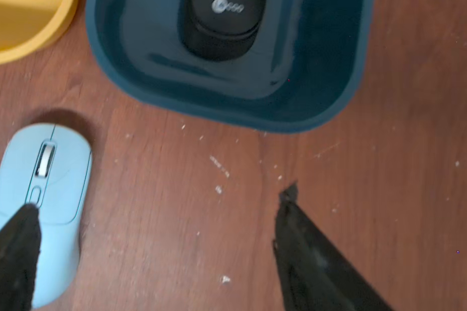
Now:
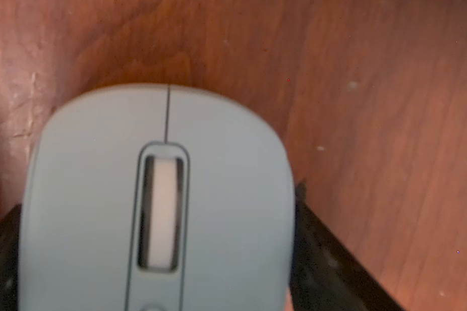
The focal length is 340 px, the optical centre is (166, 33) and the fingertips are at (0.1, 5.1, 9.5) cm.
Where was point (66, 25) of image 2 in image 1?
[28, 105]
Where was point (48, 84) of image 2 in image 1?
[18, 124]
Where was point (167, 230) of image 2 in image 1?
[45, 165]
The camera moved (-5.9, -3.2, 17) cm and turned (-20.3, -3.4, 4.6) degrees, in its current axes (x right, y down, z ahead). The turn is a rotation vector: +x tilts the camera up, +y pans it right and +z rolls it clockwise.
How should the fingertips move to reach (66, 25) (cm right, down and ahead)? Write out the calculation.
Match in image 1: (28, 105)
Lens distortion: small, but non-square pixels can throw off triangulation
Depth by eye ≈ 8.4 cm
Right of the camera = (x - centre x) · depth / focal length = (66 - 166) · 8.4 / 340 = -2.5 cm
Down from the camera = (y - centre y) · depth / focal length = (25 - 33) · 8.4 / 340 = -0.2 cm
Offset = (right, down, depth) - fingertips = (-2.5, -0.2, 8.4) - (0.1, 5.1, 9.5) = (-2.6, -5.3, -1.1) cm
Would the fingertips close on that exact spot? no
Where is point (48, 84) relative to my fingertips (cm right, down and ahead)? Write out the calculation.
Match in image 1: (18, 124)
Lens distortion: small, but non-square pixels can throw off triangulation
Depth by eye ≈ 8.7 cm
Right of the camera = (x - centre x) · depth / focal length = (48 - 166) · 8.7 / 340 = -3.0 cm
Down from the camera = (y - centre y) · depth / focal length = (84 - 33) · 8.7 / 340 = 1.3 cm
Offset = (right, down, depth) - fingertips = (-3.0, 1.3, 8.7) - (0.1, 5.1, 9.5) = (-3.1, -3.8, -0.8) cm
Would the fingertips close on that exact spot? no
